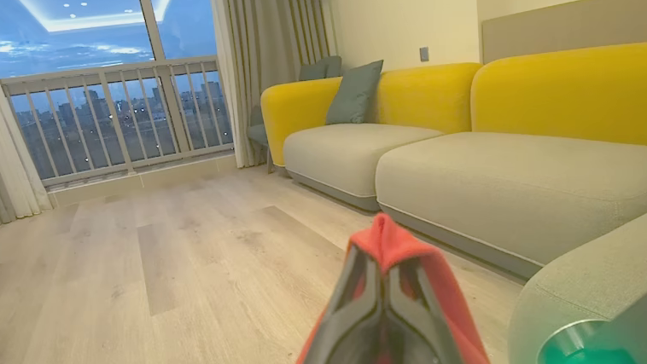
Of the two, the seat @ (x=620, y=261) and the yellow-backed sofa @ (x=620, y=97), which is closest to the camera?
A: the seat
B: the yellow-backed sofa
A
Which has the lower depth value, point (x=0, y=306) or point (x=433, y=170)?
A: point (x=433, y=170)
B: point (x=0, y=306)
A
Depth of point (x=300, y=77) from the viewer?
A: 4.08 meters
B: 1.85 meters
A
